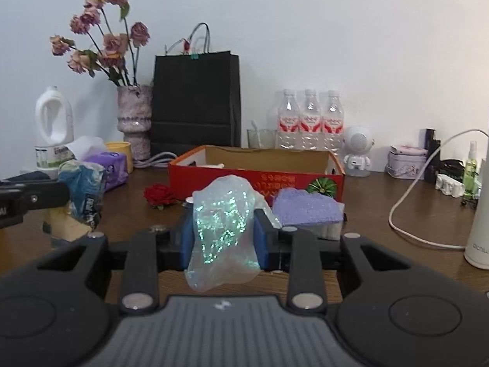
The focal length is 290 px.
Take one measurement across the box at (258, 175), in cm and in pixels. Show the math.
Actual size ≈ 33.0 cm
Opposite edges: (168, 171), (343, 180)
Size in the image = √((343 - 168)² + (180 - 171)²) = 175 px
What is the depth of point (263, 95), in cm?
84.8
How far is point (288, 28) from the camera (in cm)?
79.0
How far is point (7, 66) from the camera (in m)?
1.246
